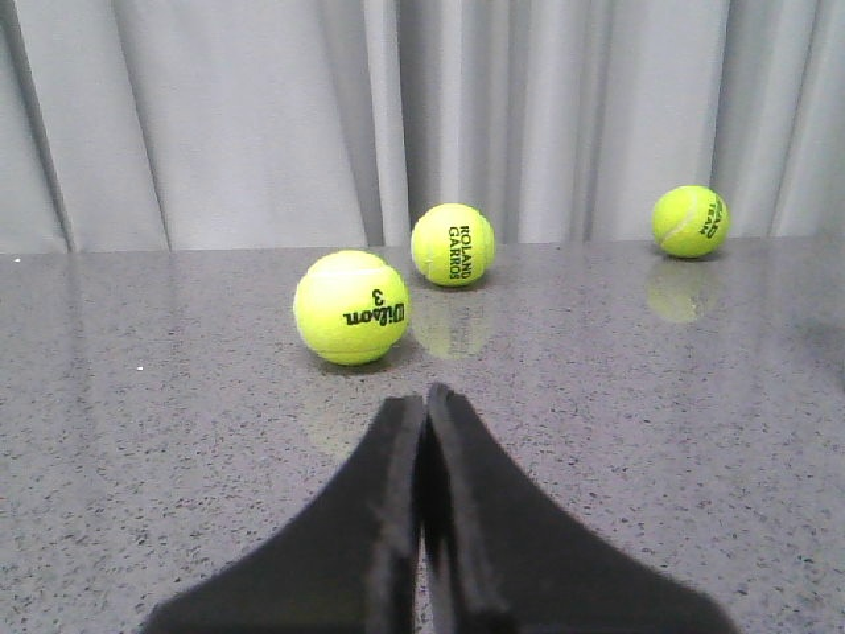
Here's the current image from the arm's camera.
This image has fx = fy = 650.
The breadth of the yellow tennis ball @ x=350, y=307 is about 6.6 cm.
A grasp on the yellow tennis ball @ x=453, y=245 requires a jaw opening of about 6.6 cm.
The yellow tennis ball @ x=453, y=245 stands 6.1 cm high.
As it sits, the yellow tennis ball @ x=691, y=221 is 5.8 cm tall.
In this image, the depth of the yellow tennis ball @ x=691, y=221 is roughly 56.7 cm.
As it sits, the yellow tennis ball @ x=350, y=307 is 6.5 cm tall.
